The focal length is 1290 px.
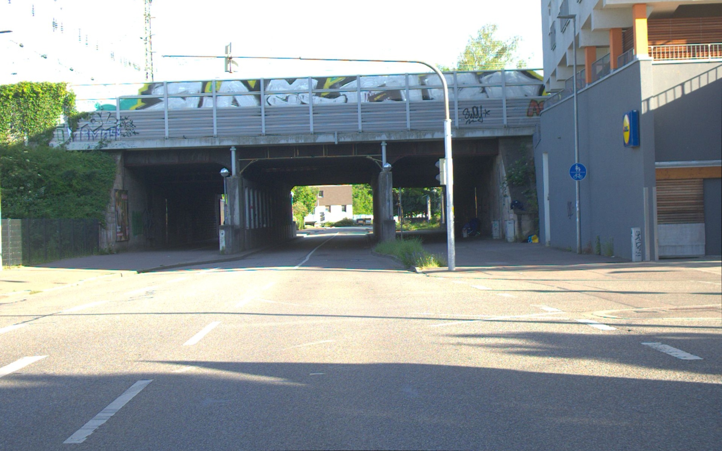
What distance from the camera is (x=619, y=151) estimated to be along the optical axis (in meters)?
40.4

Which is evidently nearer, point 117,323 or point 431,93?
point 117,323

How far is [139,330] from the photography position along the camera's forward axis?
17.6 meters

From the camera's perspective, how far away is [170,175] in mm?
77675

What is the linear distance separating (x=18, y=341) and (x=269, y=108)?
50.4 metres

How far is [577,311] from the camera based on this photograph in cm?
1921

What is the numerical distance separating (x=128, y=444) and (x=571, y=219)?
42303 mm

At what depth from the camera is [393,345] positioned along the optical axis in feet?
48.1

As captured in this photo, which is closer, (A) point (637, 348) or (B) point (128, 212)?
(A) point (637, 348)

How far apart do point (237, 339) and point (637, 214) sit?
24.3 m

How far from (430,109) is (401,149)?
3.08 m

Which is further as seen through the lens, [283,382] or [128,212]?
[128,212]

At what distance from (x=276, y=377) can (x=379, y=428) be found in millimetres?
2975

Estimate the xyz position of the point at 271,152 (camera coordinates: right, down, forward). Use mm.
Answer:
(-4637, -3612, 68602)

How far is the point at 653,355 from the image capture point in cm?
1320

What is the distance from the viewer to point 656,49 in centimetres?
3583

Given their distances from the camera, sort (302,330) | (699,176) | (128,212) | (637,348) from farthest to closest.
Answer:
(128,212), (699,176), (302,330), (637,348)

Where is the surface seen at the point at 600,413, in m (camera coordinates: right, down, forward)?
(1.80, 1.42, 9.61)

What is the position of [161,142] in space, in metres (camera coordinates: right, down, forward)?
(-10.21, -4.02, 66.66)

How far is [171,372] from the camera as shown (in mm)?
12503

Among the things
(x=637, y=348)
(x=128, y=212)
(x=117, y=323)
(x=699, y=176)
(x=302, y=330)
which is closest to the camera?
(x=637, y=348)

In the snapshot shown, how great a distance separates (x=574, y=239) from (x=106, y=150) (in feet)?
91.6

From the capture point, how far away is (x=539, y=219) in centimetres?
6115
